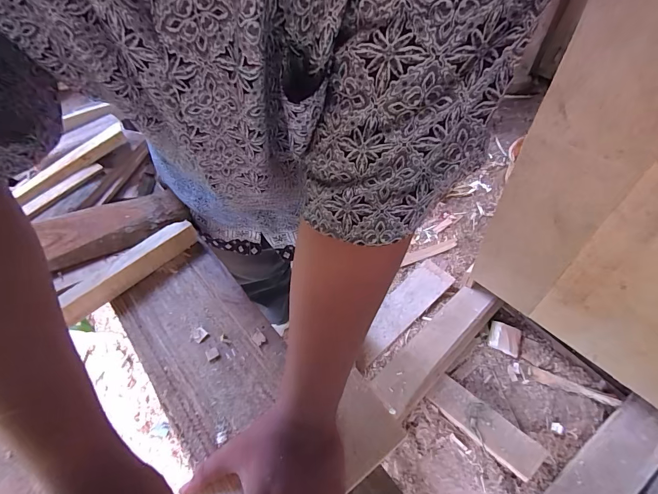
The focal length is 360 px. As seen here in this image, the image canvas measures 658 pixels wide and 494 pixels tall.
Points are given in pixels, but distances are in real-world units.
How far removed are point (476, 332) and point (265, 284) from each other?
0.713 m

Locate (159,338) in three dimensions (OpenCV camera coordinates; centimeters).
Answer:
(-21.9, 11.9, 46.6)

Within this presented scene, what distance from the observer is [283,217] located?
521 millimetres

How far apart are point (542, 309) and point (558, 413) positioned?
0.329 meters

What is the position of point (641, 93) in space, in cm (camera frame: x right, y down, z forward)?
(49.5, -24.2, 57.0)

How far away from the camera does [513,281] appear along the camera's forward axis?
1020 millimetres

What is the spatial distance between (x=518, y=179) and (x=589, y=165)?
15.9 cm

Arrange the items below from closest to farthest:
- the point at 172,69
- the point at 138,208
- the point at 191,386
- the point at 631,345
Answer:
the point at 172,69, the point at 191,386, the point at 138,208, the point at 631,345

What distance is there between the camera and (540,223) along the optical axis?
854 millimetres

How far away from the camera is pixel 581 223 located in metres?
0.768

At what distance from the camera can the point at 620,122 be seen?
59.5 centimetres

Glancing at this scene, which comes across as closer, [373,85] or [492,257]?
[373,85]

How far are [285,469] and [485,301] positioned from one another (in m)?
1.013

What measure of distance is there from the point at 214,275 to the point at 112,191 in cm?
24.1

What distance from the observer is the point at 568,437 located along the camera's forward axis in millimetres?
1016

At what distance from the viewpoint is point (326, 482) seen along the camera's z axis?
13.00 inches

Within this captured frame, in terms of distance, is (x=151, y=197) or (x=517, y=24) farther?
(x=151, y=197)

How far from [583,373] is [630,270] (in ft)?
1.620

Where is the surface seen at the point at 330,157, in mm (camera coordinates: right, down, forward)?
(1, -56, 226)

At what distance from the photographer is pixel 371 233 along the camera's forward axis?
0.791ft

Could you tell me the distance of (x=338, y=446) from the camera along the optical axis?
0.356 metres

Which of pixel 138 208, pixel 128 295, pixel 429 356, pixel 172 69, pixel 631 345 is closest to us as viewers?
pixel 172 69

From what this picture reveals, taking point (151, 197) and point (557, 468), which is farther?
point (557, 468)
